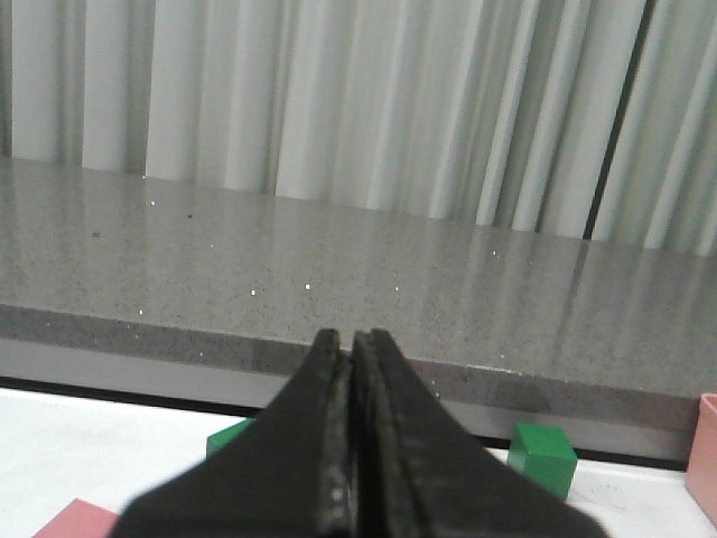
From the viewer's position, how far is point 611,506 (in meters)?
0.536

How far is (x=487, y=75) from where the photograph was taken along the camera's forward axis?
1116mm

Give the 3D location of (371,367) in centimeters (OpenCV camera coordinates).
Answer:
(0.2, 2.2, 9.9)

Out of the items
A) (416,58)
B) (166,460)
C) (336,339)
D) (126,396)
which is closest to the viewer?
(336,339)

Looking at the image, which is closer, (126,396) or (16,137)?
(126,396)

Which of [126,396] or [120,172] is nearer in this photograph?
[126,396]

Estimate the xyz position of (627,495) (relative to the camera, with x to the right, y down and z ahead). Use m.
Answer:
(0.268, 0.252, 0.553)

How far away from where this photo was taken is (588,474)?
57.8 centimetres

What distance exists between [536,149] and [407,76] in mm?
306

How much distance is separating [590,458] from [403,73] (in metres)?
0.766

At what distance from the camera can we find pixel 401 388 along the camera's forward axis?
8.9 cm

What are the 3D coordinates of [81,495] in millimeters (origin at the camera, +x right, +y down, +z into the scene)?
(-231, 210, 461)

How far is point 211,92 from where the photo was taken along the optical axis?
44.16 inches

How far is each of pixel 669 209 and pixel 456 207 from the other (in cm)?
44.1

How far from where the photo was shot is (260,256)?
79.7 cm

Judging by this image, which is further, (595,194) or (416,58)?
(595,194)

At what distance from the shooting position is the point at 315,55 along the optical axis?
106.6cm

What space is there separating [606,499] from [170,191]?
2.893ft

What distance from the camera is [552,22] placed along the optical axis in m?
1.089

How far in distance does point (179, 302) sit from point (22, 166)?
27.38 inches

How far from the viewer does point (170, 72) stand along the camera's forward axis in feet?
3.574

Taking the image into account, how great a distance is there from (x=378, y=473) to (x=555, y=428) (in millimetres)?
550

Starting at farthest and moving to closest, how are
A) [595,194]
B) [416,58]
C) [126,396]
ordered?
[595,194] > [416,58] > [126,396]
